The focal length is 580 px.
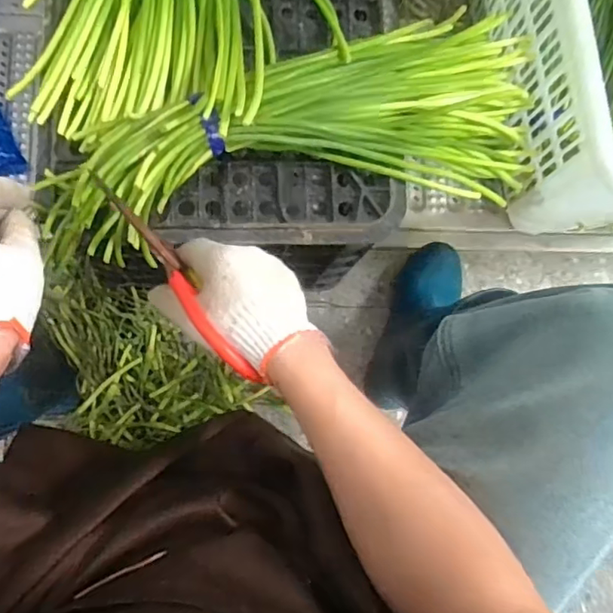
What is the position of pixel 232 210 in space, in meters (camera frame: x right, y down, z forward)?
(-0.069, -0.088, 0.522)

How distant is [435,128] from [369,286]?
285 mm

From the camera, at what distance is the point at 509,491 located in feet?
1.161

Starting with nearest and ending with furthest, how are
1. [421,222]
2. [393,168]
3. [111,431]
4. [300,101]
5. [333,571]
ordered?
[333,571]
[300,101]
[393,168]
[111,431]
[421,222]

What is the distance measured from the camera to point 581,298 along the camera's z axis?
0.367 metres

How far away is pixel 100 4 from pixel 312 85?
209mm

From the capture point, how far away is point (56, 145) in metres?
0.503

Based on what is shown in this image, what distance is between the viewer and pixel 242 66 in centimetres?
48.0

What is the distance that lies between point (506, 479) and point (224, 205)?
32.4 centimetres

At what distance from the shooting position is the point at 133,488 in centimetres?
43.7

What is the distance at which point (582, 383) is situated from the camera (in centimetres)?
34.2

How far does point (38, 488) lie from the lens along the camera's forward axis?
420 mm

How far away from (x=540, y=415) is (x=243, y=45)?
15.10 inches

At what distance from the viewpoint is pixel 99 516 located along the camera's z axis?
41.5 cm

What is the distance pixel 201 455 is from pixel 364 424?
0.264 metres

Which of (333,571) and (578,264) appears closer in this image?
(333,571)

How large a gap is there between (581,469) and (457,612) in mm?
107

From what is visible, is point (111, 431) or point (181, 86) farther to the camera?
point (111, 431)

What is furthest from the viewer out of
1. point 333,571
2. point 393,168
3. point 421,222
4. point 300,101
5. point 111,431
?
point 421,222

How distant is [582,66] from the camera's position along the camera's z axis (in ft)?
1.939

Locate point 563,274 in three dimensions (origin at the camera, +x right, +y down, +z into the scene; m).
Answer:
(0.368, -0.046, 0.856)

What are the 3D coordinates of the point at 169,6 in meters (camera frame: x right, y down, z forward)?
(-0.124, -0.269, 0.505)

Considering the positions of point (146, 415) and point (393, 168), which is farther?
point (146, 415)
